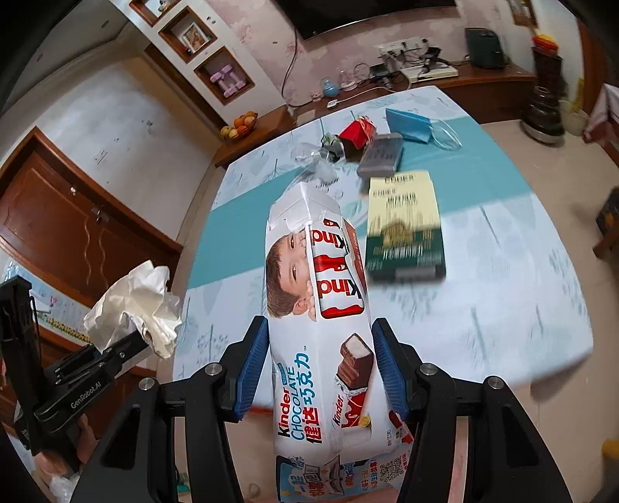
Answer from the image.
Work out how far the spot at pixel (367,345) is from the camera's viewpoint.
Around 96 mm
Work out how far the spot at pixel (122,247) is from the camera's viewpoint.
Around 1549 mm
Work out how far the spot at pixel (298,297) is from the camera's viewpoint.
Around 106 mm
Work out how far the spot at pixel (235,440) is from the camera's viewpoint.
Around 862 mm
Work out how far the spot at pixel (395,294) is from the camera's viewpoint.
Around 257 mm
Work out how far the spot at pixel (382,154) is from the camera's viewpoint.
Around 327 mm
